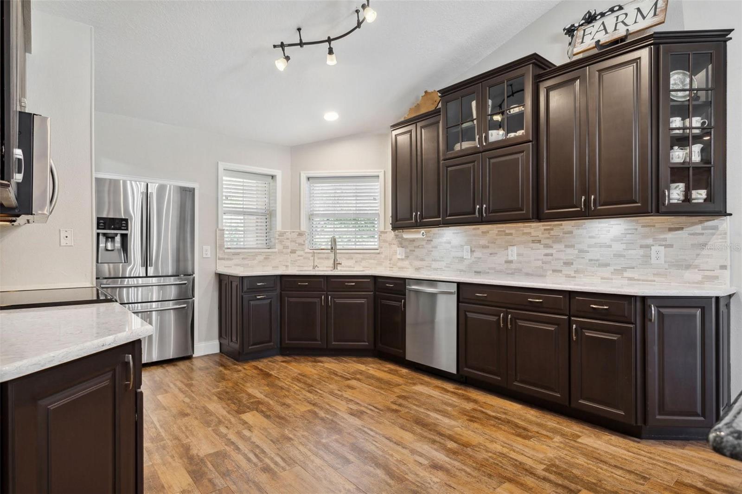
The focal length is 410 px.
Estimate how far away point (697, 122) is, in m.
2.602
